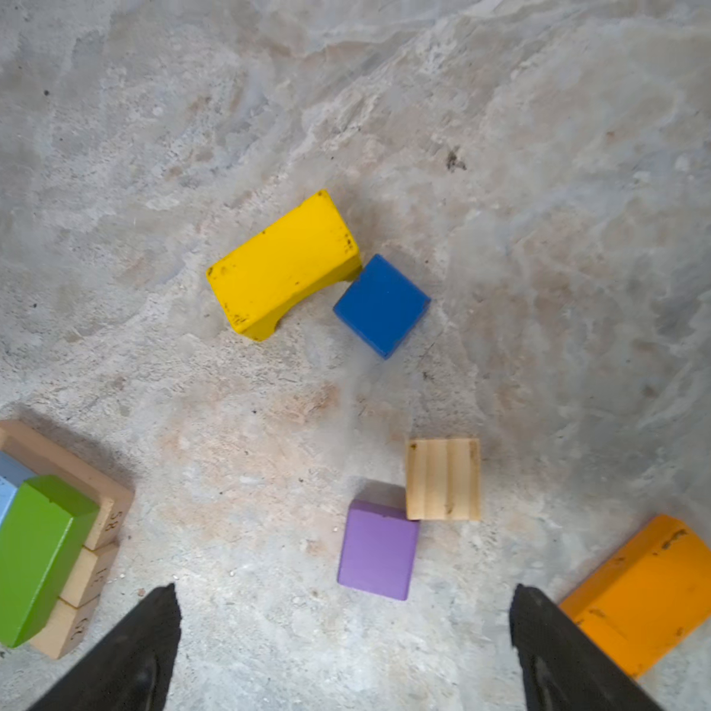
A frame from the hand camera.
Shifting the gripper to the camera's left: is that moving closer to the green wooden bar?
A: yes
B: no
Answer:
A: yes
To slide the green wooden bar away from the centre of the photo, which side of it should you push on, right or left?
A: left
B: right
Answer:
B: right
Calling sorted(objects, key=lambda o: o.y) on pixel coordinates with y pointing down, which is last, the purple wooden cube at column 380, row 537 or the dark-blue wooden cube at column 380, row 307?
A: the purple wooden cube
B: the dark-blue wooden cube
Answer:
A: the purple wooden cube
